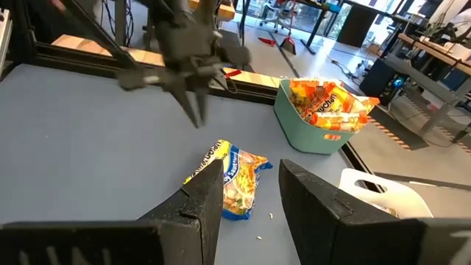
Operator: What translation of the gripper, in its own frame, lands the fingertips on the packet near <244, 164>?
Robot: right 0.7 centimetres, then down 12.9 centimetres, then forward 24.8 centimetres
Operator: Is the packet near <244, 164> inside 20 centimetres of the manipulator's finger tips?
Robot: nope
